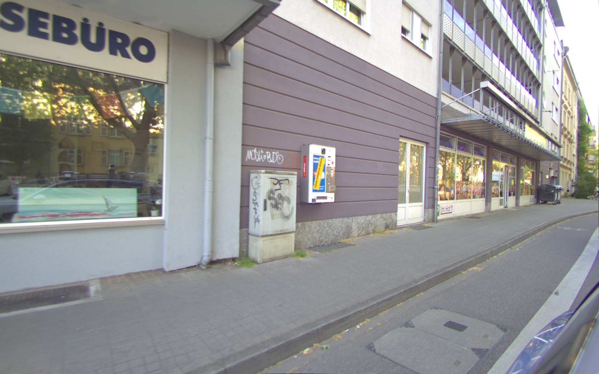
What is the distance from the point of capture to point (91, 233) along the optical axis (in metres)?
3.78

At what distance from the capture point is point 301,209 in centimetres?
578

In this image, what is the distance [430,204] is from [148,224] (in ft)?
27.5

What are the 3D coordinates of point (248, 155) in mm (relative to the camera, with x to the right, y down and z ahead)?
(-747, -429, 4879)

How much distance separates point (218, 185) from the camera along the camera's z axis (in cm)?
453

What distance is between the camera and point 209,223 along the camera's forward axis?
169 inches

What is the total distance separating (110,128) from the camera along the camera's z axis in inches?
350

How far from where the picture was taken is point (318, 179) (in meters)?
5.68

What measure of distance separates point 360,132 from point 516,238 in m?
4.90

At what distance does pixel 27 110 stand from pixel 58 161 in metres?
5.39

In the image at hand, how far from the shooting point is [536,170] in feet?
77.4

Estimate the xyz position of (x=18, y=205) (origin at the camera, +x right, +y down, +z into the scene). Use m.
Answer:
(-3.11, 0.24, 3.48)

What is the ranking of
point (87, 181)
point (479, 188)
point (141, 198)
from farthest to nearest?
point (479, 188)
point (87, 181)
point (141, 198)

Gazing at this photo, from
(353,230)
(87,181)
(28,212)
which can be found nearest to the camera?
(28,212)

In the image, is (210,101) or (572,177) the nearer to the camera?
(210,101)

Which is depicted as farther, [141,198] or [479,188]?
[479,188]

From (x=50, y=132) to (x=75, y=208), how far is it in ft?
19.4

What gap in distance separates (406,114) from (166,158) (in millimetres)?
6632

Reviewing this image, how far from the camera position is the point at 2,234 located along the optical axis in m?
3.29

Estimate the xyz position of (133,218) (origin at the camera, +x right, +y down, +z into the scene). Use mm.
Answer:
(-2131, 449, 4073)

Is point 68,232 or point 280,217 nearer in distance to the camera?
point 68,232

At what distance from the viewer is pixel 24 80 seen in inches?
190

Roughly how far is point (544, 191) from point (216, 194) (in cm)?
2670
